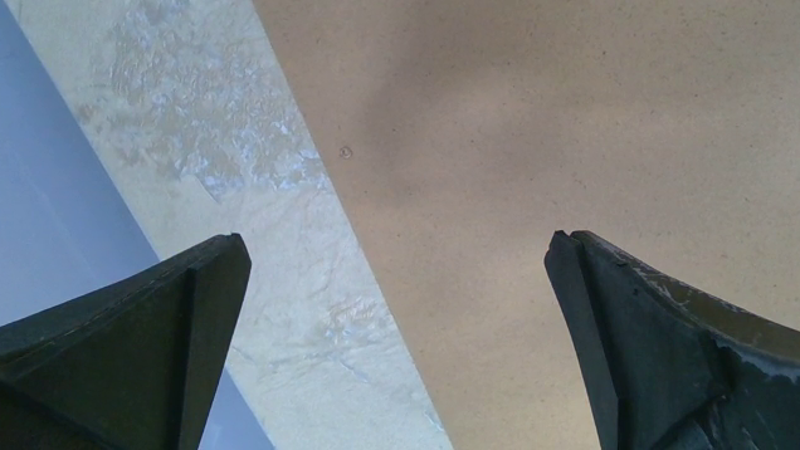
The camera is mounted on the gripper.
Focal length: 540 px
How much do the fingers need to go left or right to get in line with the plain brown backing board at (x=614, y=42), in millimeters? Roughly is fine. Spell it out.
Right by sixty-nine millimetres
Depth reading at the plain brown backing board at (x=614, y=42), in millimeters? Roughly is fine. Spell it out.
One hundred eighty-two millimetres
